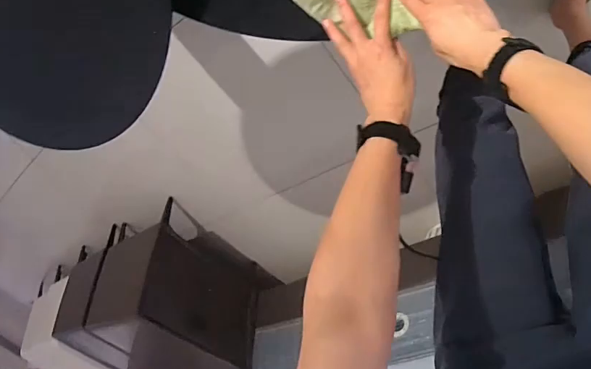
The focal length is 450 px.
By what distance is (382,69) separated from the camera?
1.570 feet

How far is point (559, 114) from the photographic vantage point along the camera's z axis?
28.0cm

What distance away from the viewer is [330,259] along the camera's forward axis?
0.360 metres

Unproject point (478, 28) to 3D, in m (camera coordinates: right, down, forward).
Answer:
(0.177, -0.156, 0.397)

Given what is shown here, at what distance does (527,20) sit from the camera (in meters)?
0.887

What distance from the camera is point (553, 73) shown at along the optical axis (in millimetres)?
298

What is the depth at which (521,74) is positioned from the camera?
0.326 m

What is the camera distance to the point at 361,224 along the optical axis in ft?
1.229

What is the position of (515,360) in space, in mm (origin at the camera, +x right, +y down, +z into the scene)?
(225, 203, 423)

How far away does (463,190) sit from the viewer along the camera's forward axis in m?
0.582

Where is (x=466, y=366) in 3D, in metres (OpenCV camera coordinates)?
(0.183, 0.220, 0.467)

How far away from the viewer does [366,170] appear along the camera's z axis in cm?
42.0
